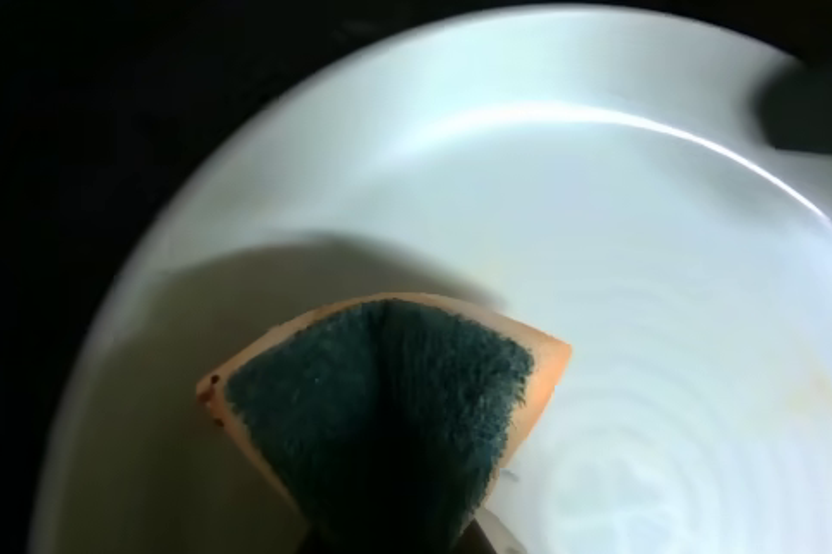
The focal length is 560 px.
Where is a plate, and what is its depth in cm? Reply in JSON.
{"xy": [517, 166], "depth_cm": 11.6}
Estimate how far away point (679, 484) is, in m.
0.11
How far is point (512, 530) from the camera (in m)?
0.10
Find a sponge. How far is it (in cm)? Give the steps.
Position in the image: (379, 401)
Edges: (325, 308), (486, 490)
Size in pixels = sqrt((486 - 325)^2 + (490 - 308)^2) = 243 px
True size ≈ 3.4 cm
Depth = focal length * true size / size in pixels = 560 * 3.4 / 243 = 7.8 cm
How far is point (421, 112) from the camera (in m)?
0.11
